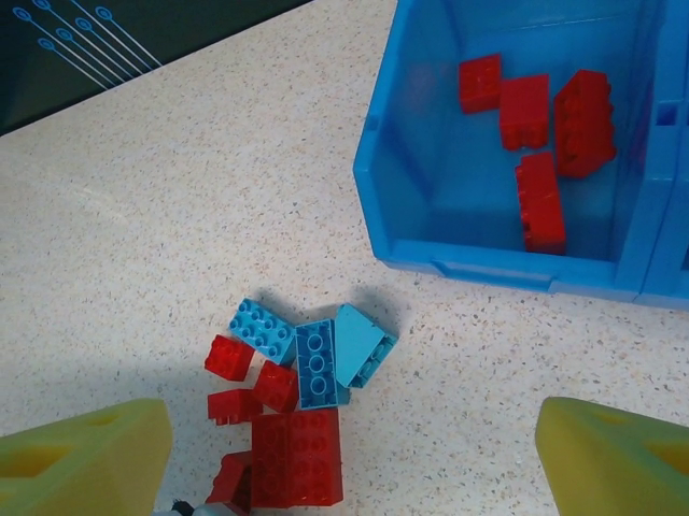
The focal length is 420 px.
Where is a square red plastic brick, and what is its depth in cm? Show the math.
Pixel: (524, 113)
Edges: (524, 77), (524, 146)
Size in the image = 146 - 77 = 69 px
Actual size: about 4.8 cm
Distance = focal length * actual size / size in the image = 420 * 4.8 / 69 = 29.2 cm
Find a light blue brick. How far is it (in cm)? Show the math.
Pixel: (362, 344)
Edges: (336, 369), (371, 320)
Size in the image = sqrt((371 - 336)^2 + (369 - 320)^2) = 60 px
Actual size: about 4.3 cm
Distance = focal length * actual size / size in the image = 420 * 4.3 / 60 = 30.1 cm
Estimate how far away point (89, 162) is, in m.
0.57
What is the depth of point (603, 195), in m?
0.28
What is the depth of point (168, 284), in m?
0.44
